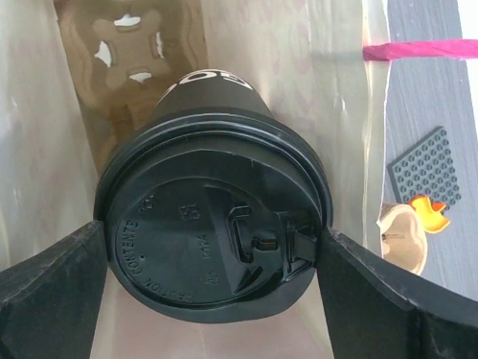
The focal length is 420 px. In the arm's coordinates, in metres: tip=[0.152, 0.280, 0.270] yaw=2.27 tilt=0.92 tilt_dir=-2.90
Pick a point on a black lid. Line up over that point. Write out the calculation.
Black lid: at (215, 204)
Where the gripper would land: (211, 232)
Gap right in the picture: about -0.006 m
Gap up in the picture: about 0.012 m
Picture right, in the arm's axes = (cos(yaw), sin(yaw)) = (cos(2.27), sin(2.27)) = (-0.644, 0.765)
Picture up, in the arm's axes = (-sin(yaw), cos(yaw)) = (-0.765, -0.644)
Move = gap right * picture right + gap up * picture up = -0.006 * (-0.644, 0.765) + 0.012 * (-0.765, -0.644) = (-0.005, -0.012) m
Target = tip + move = (0.152, 0.280) + (-0.005, -0.012) = (0.147, 0.268) m
Length of the move = sqrt((-0.005)^2 + (-0.012)^2) = 0.013 m
Lined up before moving (within 0.02 m)? 0.013 < 0.02, so yes
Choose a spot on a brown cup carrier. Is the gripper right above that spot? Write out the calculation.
Brown cup carrier: at (130, 22)
Where the gripper would land: (211, 232)
Gap right in the picture: about 0.036 m (as if seen from straight overhead; perspective puts the point's pixel left of the landing spot)
Gap up in the picture: about 0.129 m
Picture right, in the arm's axes = (cos(yaw), sin(yaw)) = (cos(2.27), sin(2.27)) = (-0.644, 0.765)
Picture up, in the arm's axes = (-sin(yaw), cos(yaw)) = (-0.765, -0.644)
Move = gap right * picture right + gap up * picture up = 0.036 * (-0.644, 0.765) + 0.129 * (-0.765, -0.644) = (-0.122, -0.056) m
Target = tip + move = (0.152, 0.280) + (-0.122, -0.056) = (0.030, 0.224) m
Length of the move = sqrt((-0.122)^2 + (-0.056)^2) = 0.134 m
Lined up (within 0.02 m)? 0.134 >= 0.02, so no
